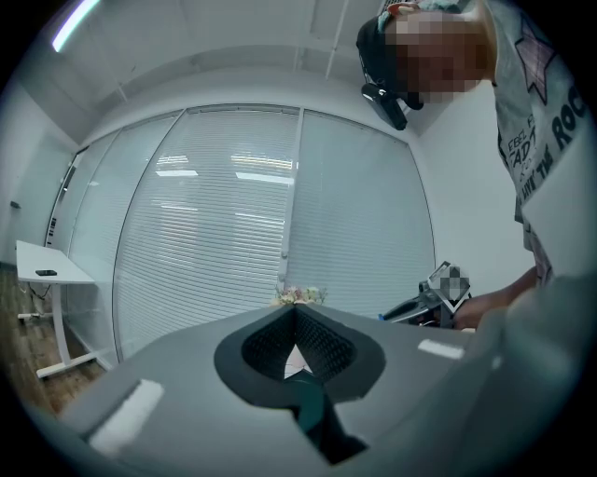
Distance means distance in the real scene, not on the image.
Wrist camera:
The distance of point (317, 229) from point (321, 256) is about 142 mm.
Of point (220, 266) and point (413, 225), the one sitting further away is point (413, 225).
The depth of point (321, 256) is 698 mm.
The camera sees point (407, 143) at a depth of 1081 mm.
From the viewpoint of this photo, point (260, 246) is 668 mm away.
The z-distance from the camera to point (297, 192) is 764 mm.
